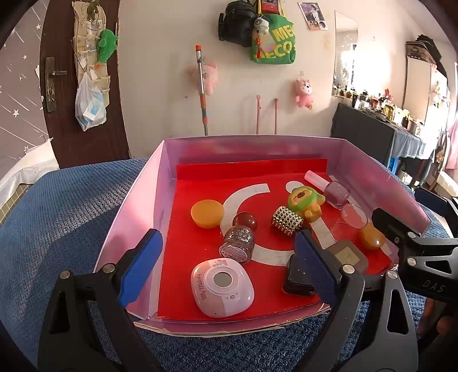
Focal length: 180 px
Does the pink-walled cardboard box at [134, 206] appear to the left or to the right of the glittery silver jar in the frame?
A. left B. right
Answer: A. left
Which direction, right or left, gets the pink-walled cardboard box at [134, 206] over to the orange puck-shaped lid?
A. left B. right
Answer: B. right
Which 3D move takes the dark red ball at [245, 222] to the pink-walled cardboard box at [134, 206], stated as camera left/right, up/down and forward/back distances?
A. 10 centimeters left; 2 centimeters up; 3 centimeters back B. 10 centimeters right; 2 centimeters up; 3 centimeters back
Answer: A. 10 centimeters left; 2 centimeters up; 3 centimeters back
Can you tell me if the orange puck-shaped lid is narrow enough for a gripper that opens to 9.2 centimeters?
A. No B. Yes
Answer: B. Yes
